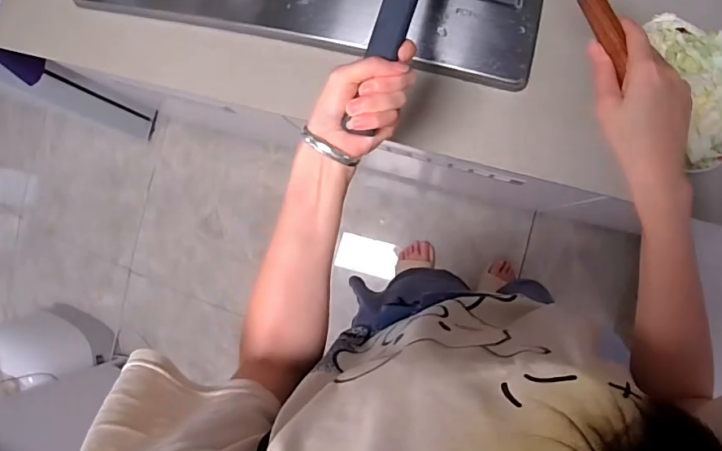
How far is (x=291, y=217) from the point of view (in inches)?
16.87

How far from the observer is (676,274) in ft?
1.016

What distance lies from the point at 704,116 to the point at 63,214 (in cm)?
192.8

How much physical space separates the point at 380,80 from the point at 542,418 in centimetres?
28.0

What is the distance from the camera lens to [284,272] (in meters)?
0.421

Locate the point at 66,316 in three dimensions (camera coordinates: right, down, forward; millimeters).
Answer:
(-1080, 368, 1591)

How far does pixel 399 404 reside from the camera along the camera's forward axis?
0.846ft

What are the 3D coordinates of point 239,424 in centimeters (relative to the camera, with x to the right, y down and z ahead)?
(-7.3, 12.2, 27.9)

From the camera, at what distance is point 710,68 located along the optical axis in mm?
437

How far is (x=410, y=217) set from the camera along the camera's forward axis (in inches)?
58.12

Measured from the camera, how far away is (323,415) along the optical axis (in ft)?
0.882

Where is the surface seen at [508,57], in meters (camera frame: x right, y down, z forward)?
(0.180, -0.202, 0.563)

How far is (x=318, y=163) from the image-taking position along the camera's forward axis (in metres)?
0.421

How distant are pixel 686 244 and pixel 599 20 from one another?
181 millimetres

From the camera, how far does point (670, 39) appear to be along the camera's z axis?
463 millimetres
